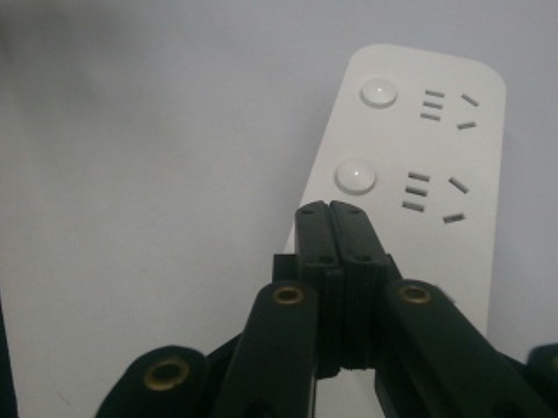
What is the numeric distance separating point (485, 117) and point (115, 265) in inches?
6.53

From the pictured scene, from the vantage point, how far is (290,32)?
227mm

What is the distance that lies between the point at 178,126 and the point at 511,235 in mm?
167

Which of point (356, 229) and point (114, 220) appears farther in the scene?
point (114, 220)

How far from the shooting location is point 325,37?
0.224 meters

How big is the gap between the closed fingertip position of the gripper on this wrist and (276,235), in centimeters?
5.7

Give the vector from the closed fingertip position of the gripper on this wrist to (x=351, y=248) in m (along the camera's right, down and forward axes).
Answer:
(0.005, 0.002, -0.032)

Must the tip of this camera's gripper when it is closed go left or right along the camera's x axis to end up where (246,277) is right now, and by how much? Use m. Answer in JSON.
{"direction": "left", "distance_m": 0.024}

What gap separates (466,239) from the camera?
0.418 feet

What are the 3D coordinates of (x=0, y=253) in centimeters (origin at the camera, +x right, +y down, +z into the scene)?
(-12.4, 2.0, 17.0)

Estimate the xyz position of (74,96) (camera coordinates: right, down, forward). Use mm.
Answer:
(-114, -63, 212)

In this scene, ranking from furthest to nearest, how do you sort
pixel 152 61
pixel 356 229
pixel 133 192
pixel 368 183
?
pixel 152 61 → pixel 133 192 → pixel 368 183 → pixel 356 229

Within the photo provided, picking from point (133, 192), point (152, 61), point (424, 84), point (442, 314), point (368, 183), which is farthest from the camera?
point (152, 61)

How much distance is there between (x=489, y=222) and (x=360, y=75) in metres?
0.081

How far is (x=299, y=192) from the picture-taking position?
177 mm

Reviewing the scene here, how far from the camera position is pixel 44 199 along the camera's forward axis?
0.597 ft

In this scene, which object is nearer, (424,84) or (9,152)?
(424,84)

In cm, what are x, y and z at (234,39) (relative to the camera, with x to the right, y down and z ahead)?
(-2.6, -10.2, 22.7)

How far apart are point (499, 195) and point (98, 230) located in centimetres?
18.3

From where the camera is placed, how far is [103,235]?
17.1 cm

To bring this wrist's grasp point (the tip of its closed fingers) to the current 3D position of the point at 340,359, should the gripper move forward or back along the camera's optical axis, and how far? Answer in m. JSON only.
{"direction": "back", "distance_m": 0.035}

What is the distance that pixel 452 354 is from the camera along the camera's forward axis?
55mm

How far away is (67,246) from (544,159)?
22.5 centimetres

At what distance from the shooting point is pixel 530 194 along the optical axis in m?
0.170

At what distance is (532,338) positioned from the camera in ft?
0.465

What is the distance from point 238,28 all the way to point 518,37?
16.5 cm

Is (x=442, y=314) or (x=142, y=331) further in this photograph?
(x=142, y=331)
